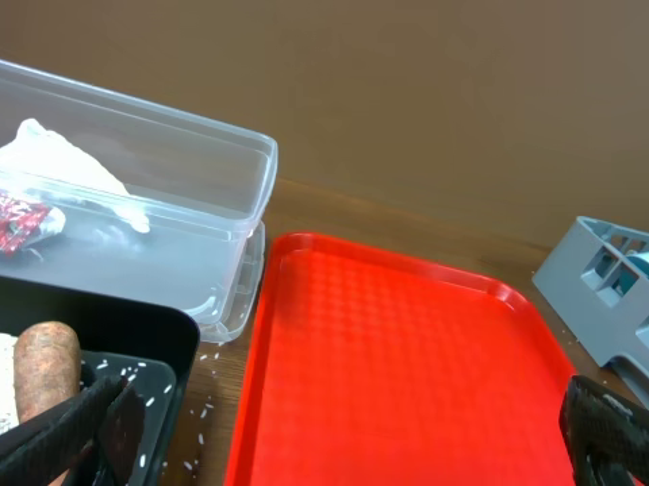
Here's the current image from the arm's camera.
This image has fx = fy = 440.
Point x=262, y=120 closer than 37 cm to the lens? No
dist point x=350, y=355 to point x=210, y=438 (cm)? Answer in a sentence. The distance from point x=350, y=355 to point x=210, y=438 is 12.9 cm.
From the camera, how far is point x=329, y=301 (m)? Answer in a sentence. The camera is separated from point x=329, y=301 by 0.406 m.
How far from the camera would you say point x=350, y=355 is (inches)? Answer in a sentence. Point x=350, y=355 lies at roughly 14.0 in from the camera.
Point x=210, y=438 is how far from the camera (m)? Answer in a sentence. The z-distance from the camera to point x=210, y=438 is 0.267 m.
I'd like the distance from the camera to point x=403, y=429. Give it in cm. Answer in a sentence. In this image, the depth of point x=403, y=429 is roughly 30.8 cm.
